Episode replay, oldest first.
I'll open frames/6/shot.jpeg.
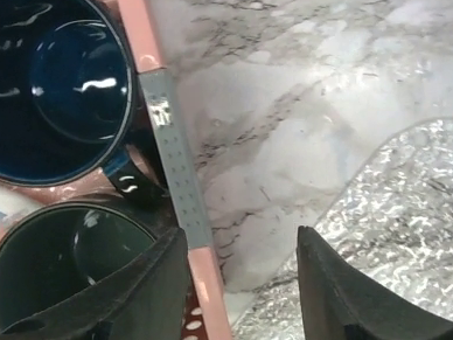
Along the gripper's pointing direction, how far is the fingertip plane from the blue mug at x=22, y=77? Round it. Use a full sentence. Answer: Along the gripper's pointing direction, the blue mug at x=22, y=77 lies ahead of the fingertips by 13 centimeters.
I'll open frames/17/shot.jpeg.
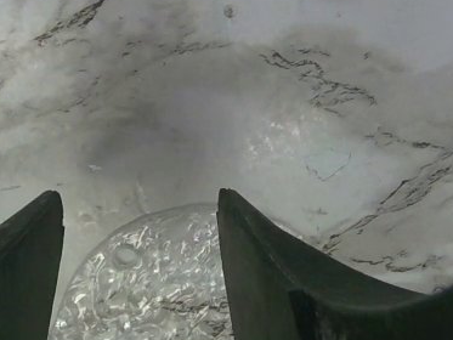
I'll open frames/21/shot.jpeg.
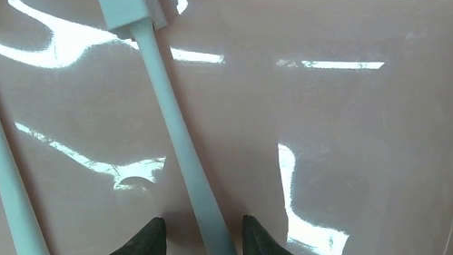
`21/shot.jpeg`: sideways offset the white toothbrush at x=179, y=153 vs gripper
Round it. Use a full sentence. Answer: To line the gripper up with the white toothbrush at x=179, y=153, it needs to move 1 centimeter left.
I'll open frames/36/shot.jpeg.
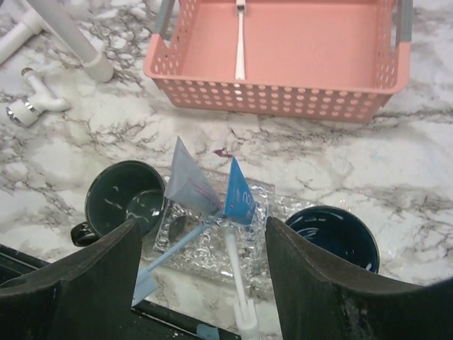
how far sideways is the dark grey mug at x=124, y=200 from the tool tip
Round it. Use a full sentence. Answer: Lining my fingers up with the dark grey mug at x=124, y=200 takes a sideways move of 11 centimeters left.
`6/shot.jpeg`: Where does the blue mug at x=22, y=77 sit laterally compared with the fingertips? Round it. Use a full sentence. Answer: The horizontal offset in the image from the tool tip to the blue mug at x=22, y=77 is 12 centimeters left.
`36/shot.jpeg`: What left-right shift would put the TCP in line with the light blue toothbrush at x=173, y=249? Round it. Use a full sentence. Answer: The arm's lateral step to align the jaws with the light blue toothbrush at x=173, y=249 is 3 centimeters left.
